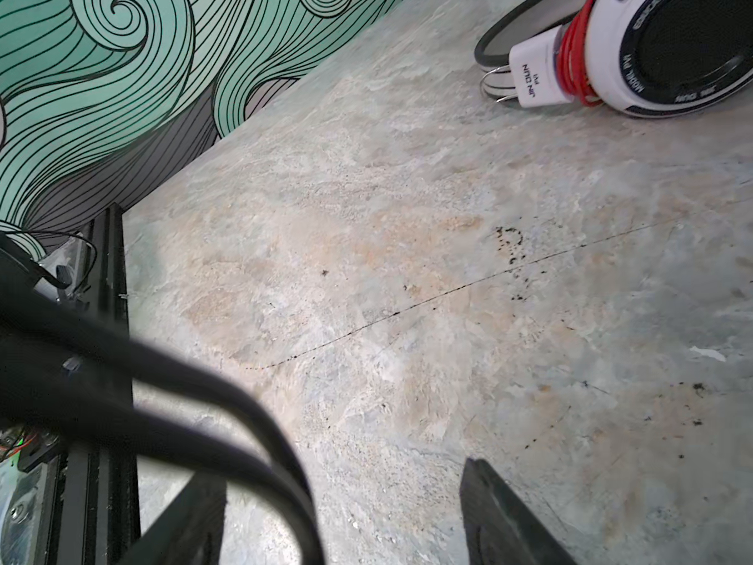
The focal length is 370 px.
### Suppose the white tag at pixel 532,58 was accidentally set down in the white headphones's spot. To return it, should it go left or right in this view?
left

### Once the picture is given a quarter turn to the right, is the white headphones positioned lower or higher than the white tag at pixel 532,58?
lower

